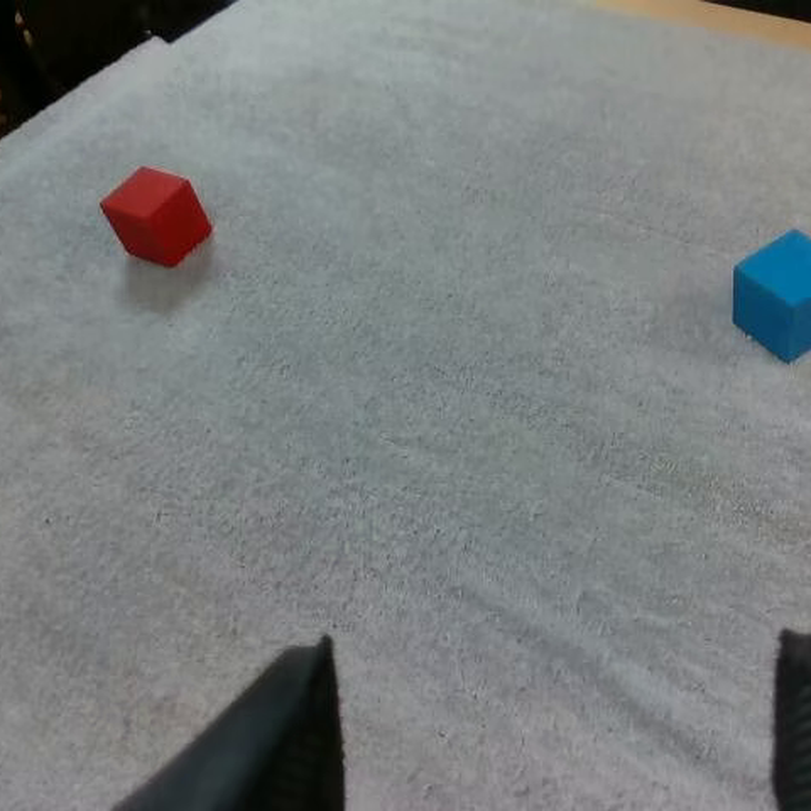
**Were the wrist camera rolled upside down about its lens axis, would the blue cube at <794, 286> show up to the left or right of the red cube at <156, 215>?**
Left.

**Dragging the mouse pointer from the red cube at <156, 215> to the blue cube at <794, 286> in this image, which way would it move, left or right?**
Right.

